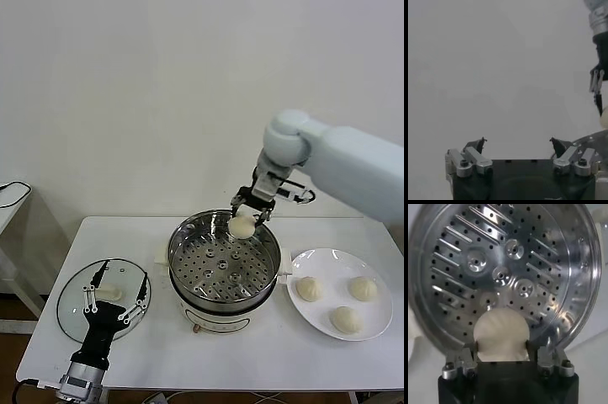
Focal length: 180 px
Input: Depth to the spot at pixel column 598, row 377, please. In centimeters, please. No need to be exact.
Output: 63
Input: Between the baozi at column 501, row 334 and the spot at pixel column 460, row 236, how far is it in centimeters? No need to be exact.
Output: 18
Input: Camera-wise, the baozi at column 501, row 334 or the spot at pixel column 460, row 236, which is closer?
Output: baozi at column 501, row 334
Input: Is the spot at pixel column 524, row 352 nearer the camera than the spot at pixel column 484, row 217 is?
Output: Yep
